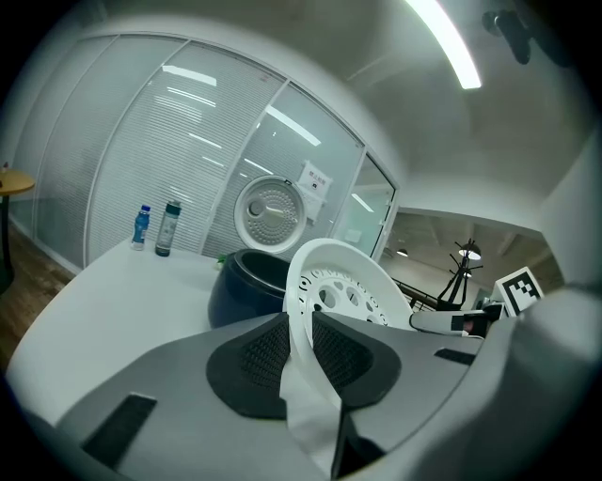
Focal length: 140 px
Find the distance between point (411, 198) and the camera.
6.0 ft

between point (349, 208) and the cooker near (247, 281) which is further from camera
point (349, 208)

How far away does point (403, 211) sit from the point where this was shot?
6.6 ft

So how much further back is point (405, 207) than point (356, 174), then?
1.4 ft

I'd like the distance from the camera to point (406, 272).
15.5 ft

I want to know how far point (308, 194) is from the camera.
4.1 ft

